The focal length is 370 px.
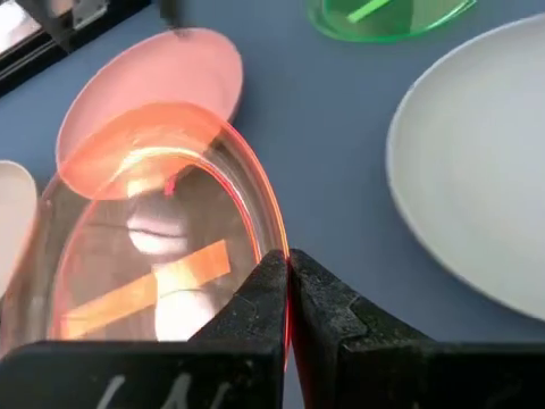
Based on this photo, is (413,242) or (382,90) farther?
(382,90)

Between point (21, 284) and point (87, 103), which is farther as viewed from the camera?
point (87, 103)

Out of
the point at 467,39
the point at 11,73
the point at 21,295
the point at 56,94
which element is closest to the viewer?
the point at 21,295

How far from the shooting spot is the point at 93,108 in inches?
14.55

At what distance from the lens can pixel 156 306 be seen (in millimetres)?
143

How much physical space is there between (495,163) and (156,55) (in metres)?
0.322

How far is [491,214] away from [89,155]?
0.215 meters

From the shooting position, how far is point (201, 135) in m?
0.149

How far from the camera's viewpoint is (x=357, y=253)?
9.06 inches

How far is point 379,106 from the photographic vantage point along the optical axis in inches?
10.94

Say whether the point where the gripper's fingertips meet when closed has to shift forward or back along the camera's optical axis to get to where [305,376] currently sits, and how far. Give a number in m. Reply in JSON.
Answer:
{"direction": "back", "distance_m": 0.027}

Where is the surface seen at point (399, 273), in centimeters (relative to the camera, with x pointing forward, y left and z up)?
(21.7, -7.3, -4.0)

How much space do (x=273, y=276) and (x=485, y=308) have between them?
0.160 m

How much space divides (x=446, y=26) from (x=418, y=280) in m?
0.206

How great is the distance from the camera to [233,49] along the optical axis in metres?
0.330

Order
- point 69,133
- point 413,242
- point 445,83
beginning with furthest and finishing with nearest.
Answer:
point 69,133 → point 445,83 → point 413,242

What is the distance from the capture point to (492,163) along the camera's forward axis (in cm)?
22.4

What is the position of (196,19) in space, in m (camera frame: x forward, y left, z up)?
(0.415, 0.086, 0.210)

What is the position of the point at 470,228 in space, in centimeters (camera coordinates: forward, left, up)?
(20.8, -10.9, -1.4)

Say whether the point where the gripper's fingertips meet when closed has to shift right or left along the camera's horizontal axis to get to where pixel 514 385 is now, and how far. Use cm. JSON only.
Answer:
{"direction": "right", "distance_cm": 2.0}

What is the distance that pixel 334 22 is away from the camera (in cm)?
33.4

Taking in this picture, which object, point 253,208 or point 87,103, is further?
point 87,103

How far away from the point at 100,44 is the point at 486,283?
494 millimetres

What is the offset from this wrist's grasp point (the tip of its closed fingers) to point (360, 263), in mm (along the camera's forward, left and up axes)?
(117, -49, -15)

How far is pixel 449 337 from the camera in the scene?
19.4 centimetres

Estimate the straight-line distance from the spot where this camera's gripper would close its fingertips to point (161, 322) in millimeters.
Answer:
62
